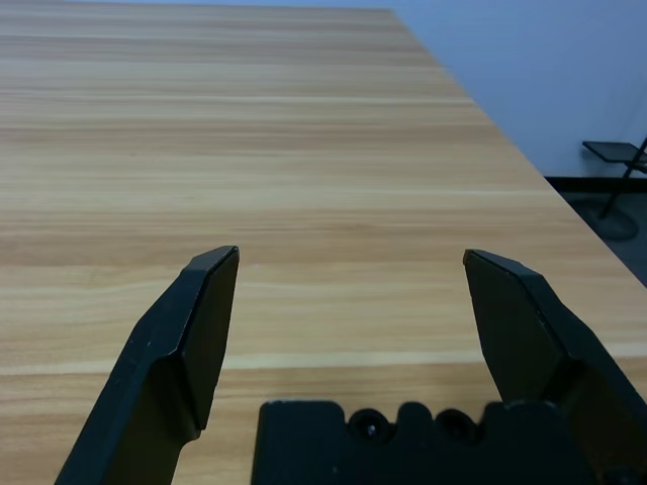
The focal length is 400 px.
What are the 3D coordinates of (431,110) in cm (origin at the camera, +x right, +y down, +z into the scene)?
(11.7, -13.6, 41.4)

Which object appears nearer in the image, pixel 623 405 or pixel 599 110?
pixel 623 405

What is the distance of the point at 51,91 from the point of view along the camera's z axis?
45.5 centimetres

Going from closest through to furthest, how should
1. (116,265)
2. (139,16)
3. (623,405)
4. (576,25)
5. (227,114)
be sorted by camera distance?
(623,405) < (116,265) < (227,114) < (139,16) < (576,25)

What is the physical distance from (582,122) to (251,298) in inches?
60.78

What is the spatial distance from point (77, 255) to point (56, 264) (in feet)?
0.04

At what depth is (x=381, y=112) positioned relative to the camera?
409mm

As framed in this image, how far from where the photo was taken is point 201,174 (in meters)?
0.32

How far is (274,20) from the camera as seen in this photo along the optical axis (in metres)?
0.67

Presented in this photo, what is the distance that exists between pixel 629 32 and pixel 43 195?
5.166 feet

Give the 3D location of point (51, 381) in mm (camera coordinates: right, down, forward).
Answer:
(-130, 68, 192)

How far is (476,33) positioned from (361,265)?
1172mm

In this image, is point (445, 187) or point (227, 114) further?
point (227, 114)

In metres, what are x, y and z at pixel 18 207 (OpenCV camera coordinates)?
(-0.222, -0.025, 0.292)

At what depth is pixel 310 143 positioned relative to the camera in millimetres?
359

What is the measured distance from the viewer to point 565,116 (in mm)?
1345

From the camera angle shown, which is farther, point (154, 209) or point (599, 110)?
point (599, 110)

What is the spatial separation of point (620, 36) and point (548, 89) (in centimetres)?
22.8

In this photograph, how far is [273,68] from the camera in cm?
50.4

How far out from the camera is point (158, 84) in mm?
464

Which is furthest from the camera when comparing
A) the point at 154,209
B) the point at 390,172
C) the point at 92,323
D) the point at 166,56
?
the point at 166,56

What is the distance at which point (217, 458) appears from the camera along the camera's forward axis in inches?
6.49

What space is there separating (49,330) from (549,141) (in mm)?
1574
